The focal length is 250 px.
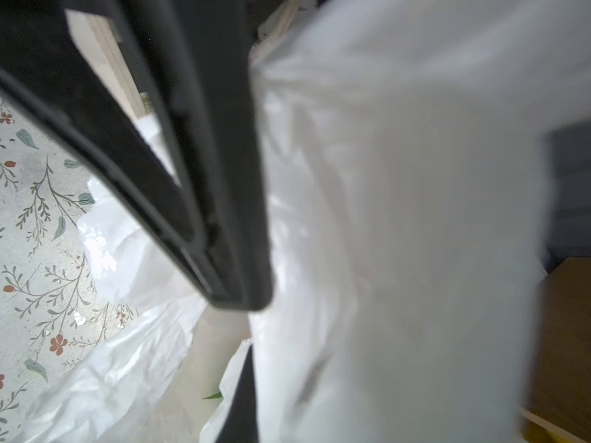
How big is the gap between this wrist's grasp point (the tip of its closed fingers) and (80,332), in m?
0.28

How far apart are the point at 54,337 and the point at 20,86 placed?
33.1 centimetres

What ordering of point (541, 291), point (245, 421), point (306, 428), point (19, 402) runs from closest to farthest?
point (245, 421) < point (306, 428) < point (19, 402) < point (541, 291)

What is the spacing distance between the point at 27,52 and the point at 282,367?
106 mm

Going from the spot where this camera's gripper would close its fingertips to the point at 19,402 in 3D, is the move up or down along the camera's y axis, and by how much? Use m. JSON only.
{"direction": "down", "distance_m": 0.131}

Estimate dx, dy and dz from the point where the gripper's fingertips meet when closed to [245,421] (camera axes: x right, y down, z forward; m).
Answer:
(0.000, 0.000, -0.031)

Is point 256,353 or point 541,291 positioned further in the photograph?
point 541,291

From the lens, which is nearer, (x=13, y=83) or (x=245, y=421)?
(x=13, y=83)

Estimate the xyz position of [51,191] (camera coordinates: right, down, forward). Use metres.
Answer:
(-0.291, -0.033, 0.262)

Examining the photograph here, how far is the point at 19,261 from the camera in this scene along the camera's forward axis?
0.802 feet

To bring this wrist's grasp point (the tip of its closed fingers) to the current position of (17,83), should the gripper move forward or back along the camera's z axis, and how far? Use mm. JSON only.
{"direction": "back", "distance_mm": 56}

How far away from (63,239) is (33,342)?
10.7 cm

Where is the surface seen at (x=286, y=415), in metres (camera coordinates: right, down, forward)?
(-0.003, 0.047, 0.066)

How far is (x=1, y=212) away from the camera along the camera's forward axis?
0.804 feet

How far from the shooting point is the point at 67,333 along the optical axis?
24.9cm

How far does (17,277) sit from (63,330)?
7.6 cm

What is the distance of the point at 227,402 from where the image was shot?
14.1 cm

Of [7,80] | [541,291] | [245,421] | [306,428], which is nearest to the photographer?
[7,80]

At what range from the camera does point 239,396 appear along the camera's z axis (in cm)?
7.1

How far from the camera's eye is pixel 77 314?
0.834 feet

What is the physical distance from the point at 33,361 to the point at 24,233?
0.13 meters

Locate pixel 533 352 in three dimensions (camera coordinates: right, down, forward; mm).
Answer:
(266, 138, 321)

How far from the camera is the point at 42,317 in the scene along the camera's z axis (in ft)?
0.80

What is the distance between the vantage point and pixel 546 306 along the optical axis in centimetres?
37.0

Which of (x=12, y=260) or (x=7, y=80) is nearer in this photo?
(x=7, y=80)

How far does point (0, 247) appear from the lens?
241 millimetres

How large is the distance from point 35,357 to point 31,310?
4.8 centimetres
